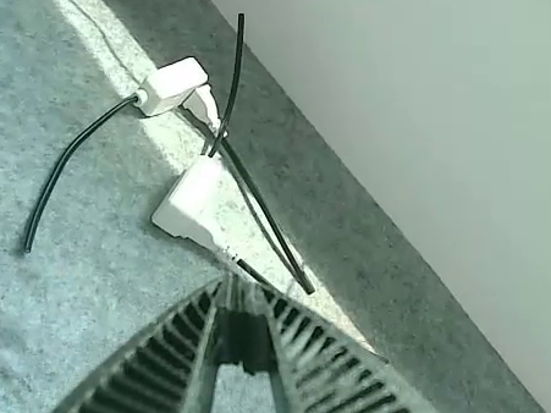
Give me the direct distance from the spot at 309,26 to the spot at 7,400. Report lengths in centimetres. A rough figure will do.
approx. 32 cm
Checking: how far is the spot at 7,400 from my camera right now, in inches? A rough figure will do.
approx. 9 in
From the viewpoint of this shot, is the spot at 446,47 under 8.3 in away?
no
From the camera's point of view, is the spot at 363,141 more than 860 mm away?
no
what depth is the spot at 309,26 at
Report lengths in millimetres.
approx. 428 mm
